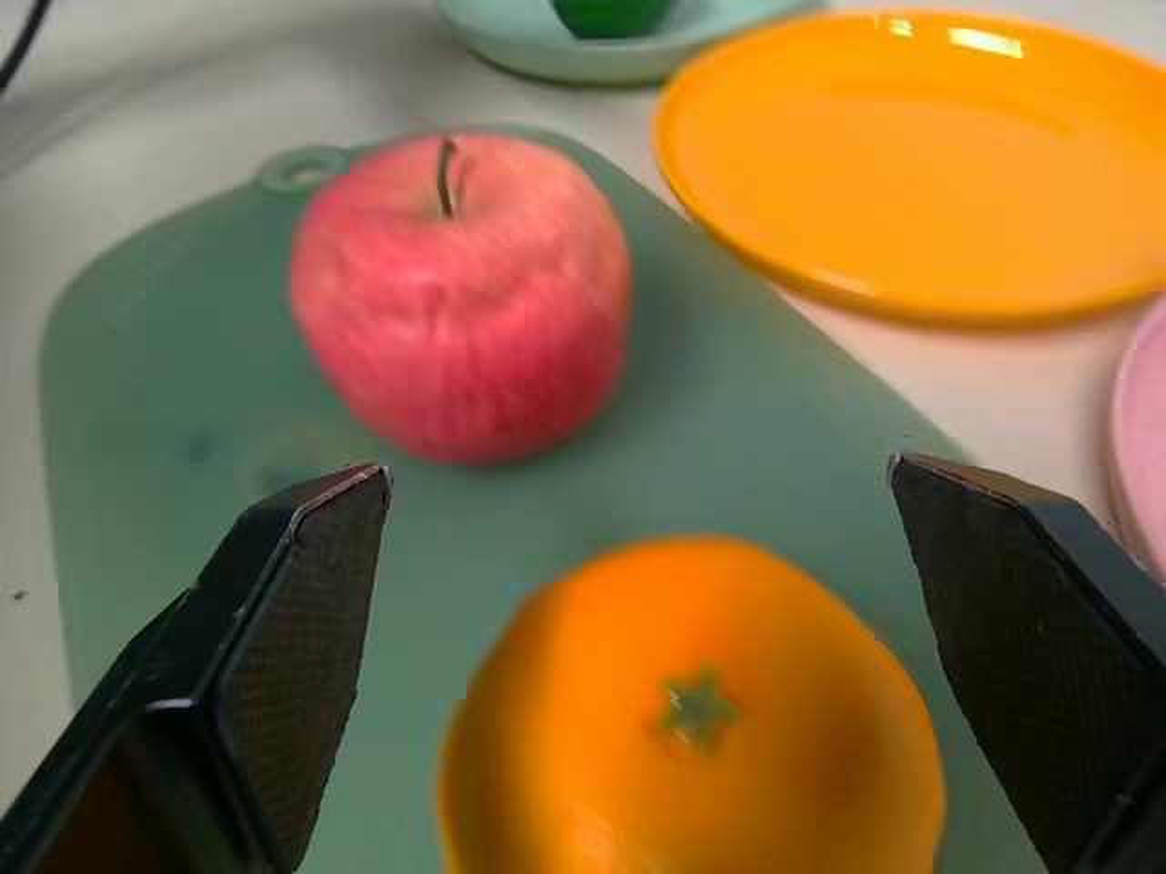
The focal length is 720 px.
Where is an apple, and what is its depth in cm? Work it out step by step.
Position in the image: (461, 301)
Endpoints: (290, 299), (629, 299)
Apparent size = 629 − 290 = 339 px
True size ≈ 7.3 cm
Distance from the camera = focal length × true size / apparent size = 720 × 7.3 / 339 = 15.5 cm
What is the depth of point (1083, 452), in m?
0.179
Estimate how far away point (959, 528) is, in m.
0.083
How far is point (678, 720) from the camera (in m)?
0.095
